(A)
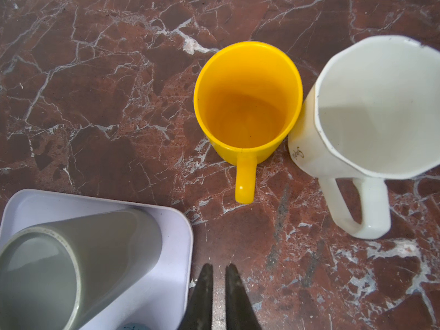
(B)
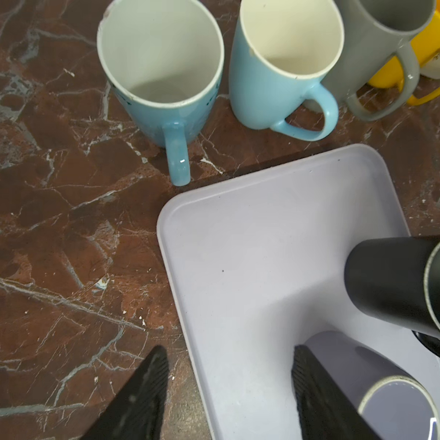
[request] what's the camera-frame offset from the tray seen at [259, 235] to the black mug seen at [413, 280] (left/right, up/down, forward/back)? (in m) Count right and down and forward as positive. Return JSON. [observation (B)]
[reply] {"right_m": 0.11, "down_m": 0.03, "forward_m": -0.07}
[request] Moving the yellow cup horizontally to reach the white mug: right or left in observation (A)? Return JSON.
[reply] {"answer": "right"}
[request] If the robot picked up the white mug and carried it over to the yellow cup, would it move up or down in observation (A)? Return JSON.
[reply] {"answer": "up"}
